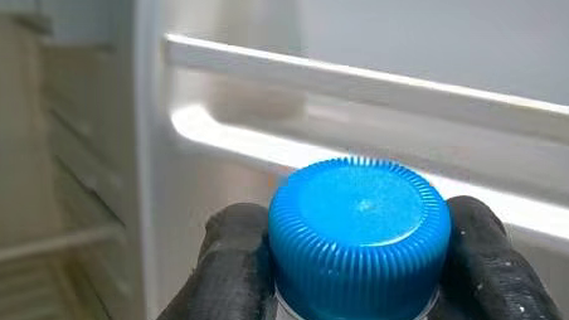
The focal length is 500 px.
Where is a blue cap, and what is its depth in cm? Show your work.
Location: (360, 228)
Edges: (271, 246), (446, 246)
Size in pixels = 446 − 271 = 175 px
True size ≈ 2.8 cm
Distance = focal length × true size ÷ size in pixels = 500 × 2.8 ÷ 175 = 8.0 cm
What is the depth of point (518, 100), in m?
0.188
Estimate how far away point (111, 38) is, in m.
0.419
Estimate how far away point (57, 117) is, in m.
0.629
